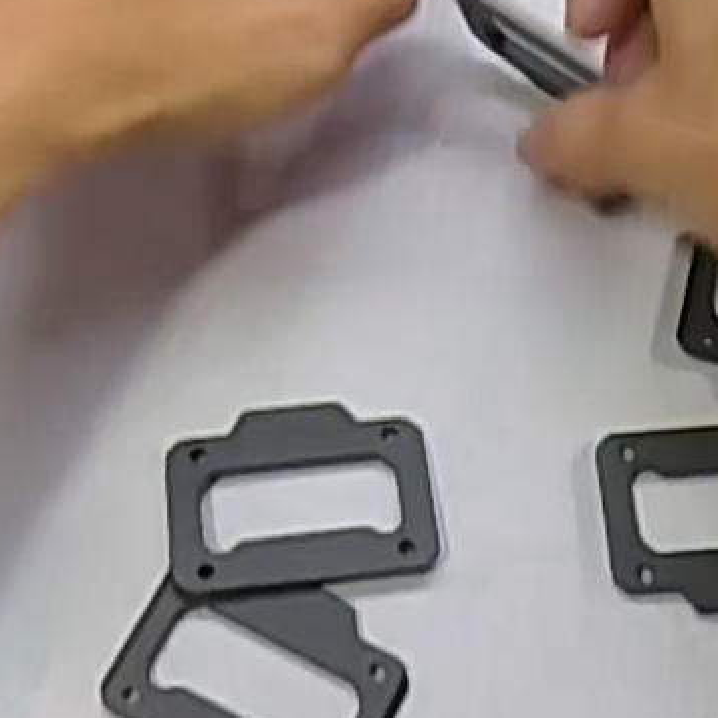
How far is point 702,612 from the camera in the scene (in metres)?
0.271

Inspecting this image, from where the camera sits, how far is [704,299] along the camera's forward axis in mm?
293

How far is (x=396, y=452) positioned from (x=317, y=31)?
3.32 inches

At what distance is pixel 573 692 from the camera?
26.5 centimetres

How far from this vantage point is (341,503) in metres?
0.277

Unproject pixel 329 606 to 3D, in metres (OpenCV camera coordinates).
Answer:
(-0.006, 0.048, 0.272)

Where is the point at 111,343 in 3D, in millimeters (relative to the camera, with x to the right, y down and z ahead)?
(-52, -3, 295)

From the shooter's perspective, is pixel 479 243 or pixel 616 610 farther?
pixel 479 243

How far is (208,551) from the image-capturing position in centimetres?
27.2

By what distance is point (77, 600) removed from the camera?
27.2 cm

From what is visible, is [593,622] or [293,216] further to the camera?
[293,216]

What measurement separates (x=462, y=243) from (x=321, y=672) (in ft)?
0.317

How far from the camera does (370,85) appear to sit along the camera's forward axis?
0.326 metres

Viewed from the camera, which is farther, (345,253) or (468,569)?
(345,253)

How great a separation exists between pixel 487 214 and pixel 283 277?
0.046m

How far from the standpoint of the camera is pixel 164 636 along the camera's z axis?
0.270m

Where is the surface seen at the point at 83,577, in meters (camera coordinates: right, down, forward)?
(-0.053, 0.042, 0.274)

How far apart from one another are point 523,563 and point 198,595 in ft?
0.208

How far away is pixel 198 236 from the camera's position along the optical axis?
0.307 meters

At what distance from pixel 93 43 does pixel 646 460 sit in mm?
134
